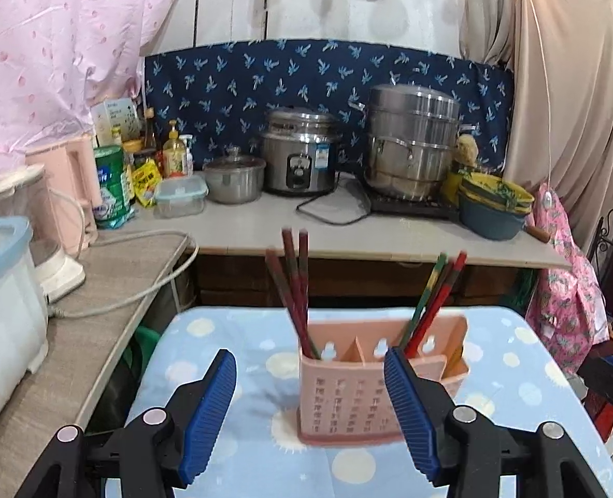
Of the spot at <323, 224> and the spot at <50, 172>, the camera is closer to the spot at <50, 172>.
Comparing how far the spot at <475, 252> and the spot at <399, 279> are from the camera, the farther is the spot at <399, 279>.
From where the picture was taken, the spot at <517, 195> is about 75.0 cm away.
